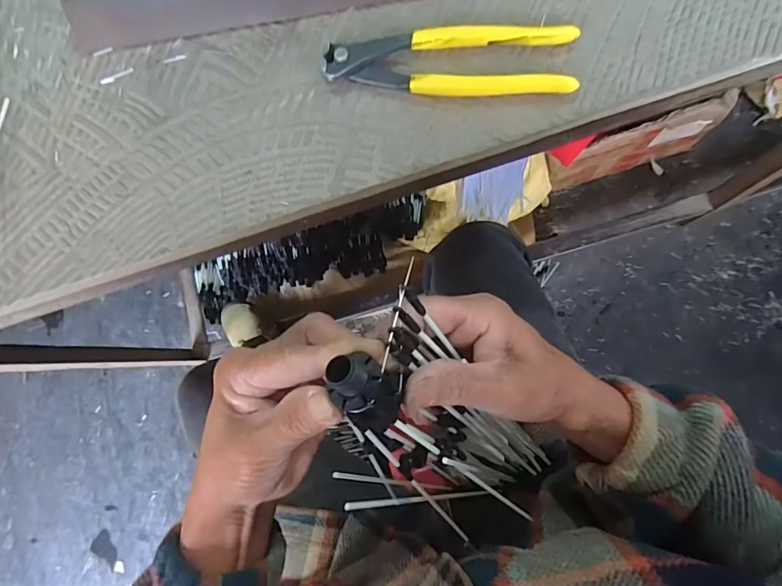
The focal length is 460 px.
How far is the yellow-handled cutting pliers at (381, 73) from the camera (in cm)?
30.6
